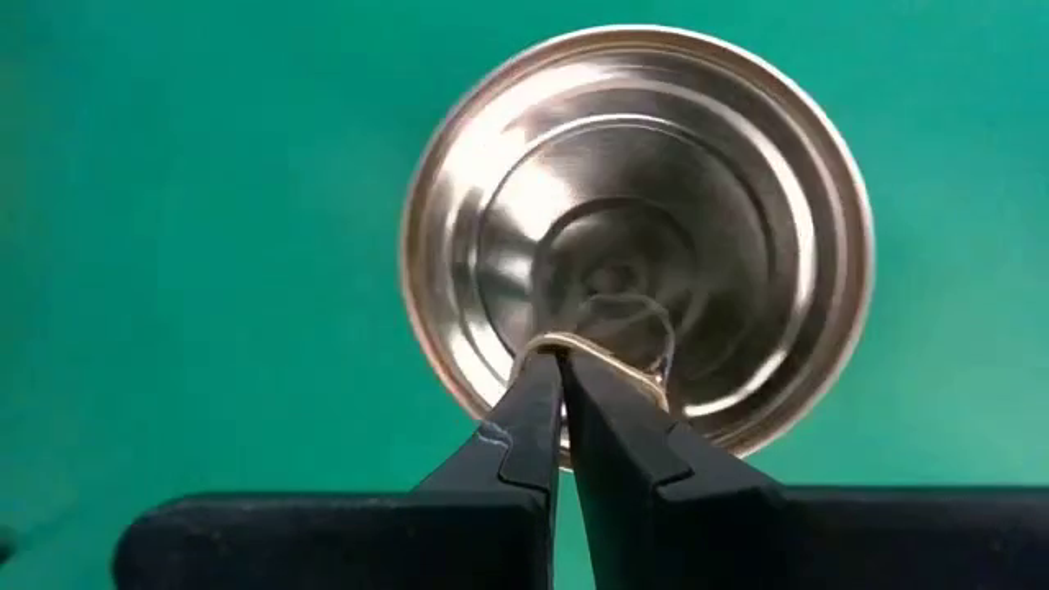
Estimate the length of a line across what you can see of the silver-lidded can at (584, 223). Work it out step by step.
Physical span ~ 10.8 cm
Edge pixels: (408, 197), (872, 266)
Span in pixels = sqrt((872 - 408)**2 + (266 - 197)**2) = 469 px
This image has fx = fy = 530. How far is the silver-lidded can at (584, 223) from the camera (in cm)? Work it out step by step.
Distance = focal length * physical span / span in pixels = 530 * 10.8 / 469 = 12.2 cm
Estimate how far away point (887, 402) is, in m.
0.138
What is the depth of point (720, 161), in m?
0.127
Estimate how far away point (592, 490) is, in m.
0.084
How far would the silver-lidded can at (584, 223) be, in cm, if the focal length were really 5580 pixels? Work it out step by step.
Distance = focal length * physical span / span in pixels = 5580 * 10.8 / 469 = 128.5 cm
